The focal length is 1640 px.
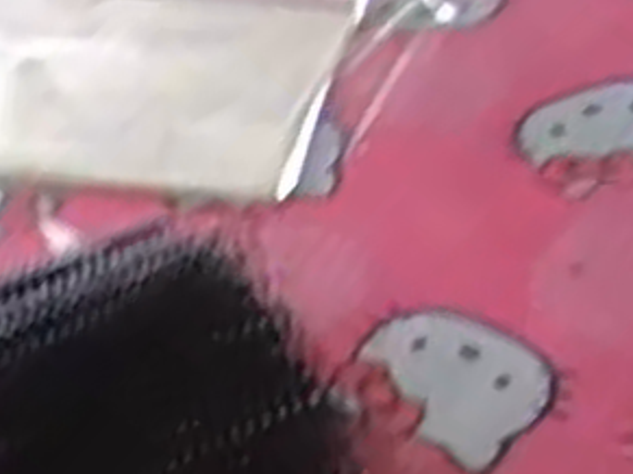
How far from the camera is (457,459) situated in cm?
61.9

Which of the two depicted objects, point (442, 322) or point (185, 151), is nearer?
point (442, 322)

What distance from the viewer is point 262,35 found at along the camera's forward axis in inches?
32.37

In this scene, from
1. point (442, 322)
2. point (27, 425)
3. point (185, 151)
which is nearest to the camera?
point (27, 425)

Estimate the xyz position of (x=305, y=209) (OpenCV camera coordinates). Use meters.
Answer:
(-0.005, -0.012, 0.716)

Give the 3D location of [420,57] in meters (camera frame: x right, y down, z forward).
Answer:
(0.049, -0.086, 0.797)

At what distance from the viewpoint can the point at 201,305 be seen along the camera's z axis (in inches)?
24.21

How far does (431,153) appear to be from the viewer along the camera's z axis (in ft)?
2.430

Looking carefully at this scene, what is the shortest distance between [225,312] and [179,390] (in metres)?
0.037

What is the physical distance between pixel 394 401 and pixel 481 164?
137 mm

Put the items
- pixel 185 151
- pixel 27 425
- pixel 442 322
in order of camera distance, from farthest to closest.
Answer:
pixel 185 151
pixel 442 322
pixel 27 425

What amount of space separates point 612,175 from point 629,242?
50 mm

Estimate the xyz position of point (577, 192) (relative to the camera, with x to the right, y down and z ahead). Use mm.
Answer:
(112, -19, 724)

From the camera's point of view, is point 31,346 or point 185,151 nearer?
point 31,346

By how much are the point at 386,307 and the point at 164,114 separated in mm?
173

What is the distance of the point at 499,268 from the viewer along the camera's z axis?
26.81 inches

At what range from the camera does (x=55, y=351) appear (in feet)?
1.982

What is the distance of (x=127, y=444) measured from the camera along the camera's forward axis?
1.922 feet

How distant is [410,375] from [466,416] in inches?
1.18

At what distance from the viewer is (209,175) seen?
2.389 ft

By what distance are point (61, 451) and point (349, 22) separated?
0.327 meters

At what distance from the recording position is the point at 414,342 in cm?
65.7
